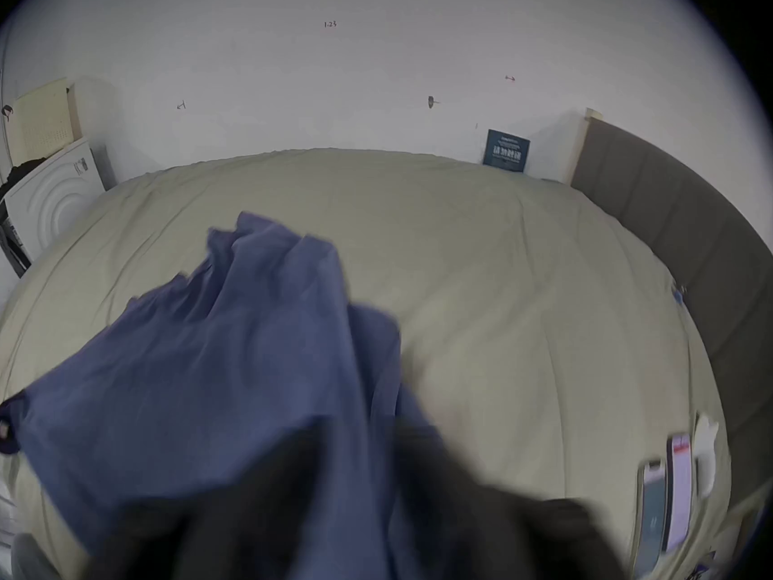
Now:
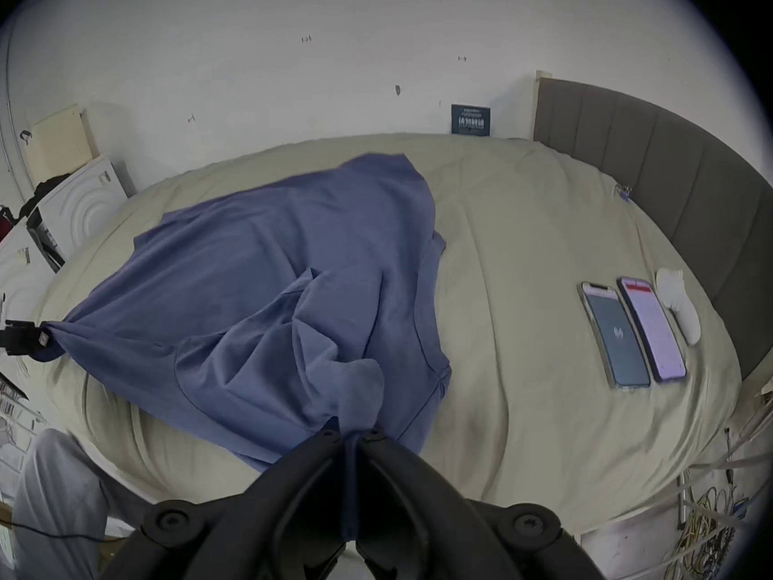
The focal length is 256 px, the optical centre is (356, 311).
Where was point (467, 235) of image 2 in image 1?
[551, 403]
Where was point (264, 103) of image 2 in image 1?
[267, 96]
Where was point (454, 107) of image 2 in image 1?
[490, 132]
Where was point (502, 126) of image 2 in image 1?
[538, 162]
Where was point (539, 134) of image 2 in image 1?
[581, 181]
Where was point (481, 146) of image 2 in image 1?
[529, 196]
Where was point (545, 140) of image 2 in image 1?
[588, 190]
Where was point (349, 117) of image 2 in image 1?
[368, 126]
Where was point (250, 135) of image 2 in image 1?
[247, 133]
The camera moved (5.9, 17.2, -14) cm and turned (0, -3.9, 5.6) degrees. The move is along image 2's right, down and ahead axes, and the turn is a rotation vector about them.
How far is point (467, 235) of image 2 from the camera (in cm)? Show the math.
Same point in image 1: (551, 403)
Lens distortion: too large to triangulate
Depth ≈ 31.6 cm
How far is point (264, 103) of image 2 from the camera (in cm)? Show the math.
Same point in image 1: (267, 96)
Lens distortion: too large to triangulate
Depth ≈ 83.2 cm
